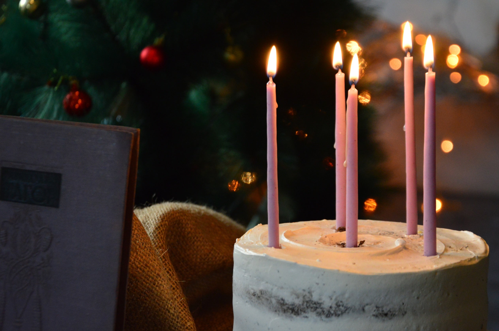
The true width of the red christmas ornament seen at column 77, row 102 is 4.5 cm.
The range from the camera to the red christmas ornament seen at column 77, row 102 is 106.8 cm.
